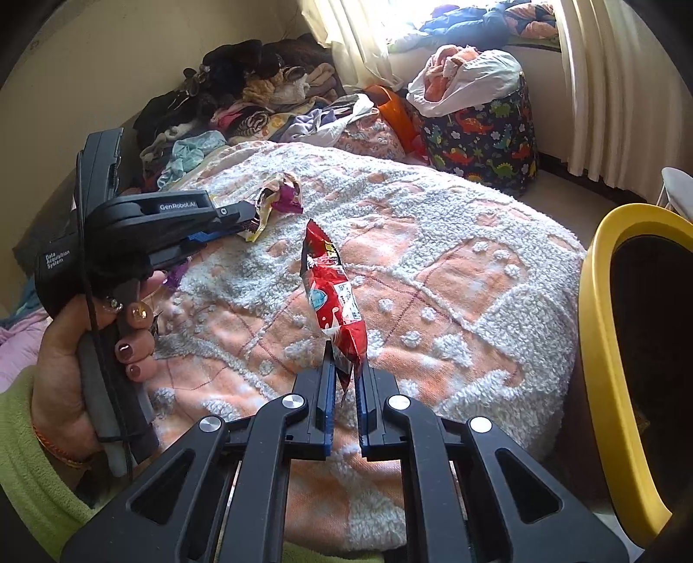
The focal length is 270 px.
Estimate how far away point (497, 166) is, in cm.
82.8
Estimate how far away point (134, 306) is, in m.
0.132
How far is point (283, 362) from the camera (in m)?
0.157
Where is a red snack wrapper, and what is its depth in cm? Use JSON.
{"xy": [331, 285], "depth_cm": 13.5}
